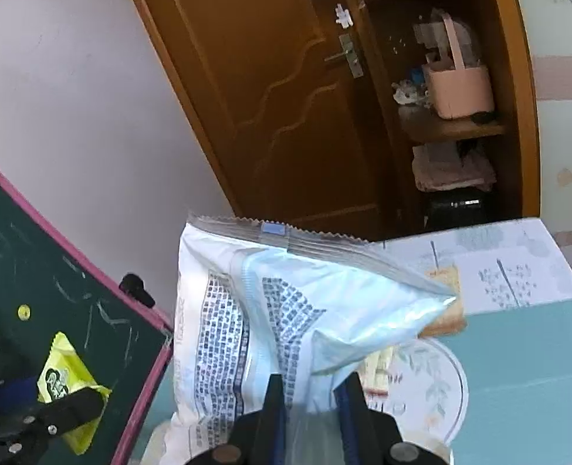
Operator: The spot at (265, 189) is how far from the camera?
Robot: Around 178.8 centimetres
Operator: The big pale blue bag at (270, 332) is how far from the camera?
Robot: Around 11.2 centimetres
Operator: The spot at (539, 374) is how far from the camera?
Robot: Around 30.8 centimetres
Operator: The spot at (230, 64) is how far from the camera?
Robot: Around 146.2 centimetres
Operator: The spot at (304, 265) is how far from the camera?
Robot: Around 11.2 centimetres
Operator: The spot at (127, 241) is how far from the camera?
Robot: Around 118.9 centimetres
